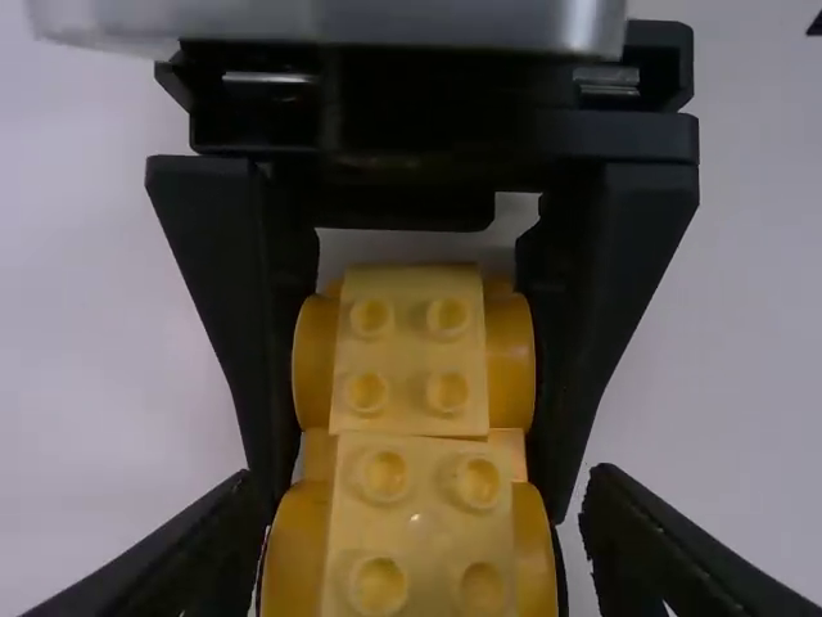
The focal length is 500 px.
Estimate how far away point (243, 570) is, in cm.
8.5
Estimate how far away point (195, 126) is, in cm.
9.5
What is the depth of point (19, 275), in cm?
17.2
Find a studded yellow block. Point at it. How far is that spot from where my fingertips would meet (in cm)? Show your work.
Where the fingertips would meet: at (424, 495), depth ≈ 9.5 cm
Studded yellow block: at (420, 526), depth ≈ 8.7 cm
Ahead = object depth - fingertip depth = 8.7 - 9.5 = -0.8 cm
Right of the fingertips ≈ -0.1 cm
Down from the fingertips ≈ 0.2 cm
Total distance = sqrt(ahead^2 + right^2 + down^2) = sqrt((-0.8)^2 + (-0.1)^2 + 0.2^2) = 0.8 cm
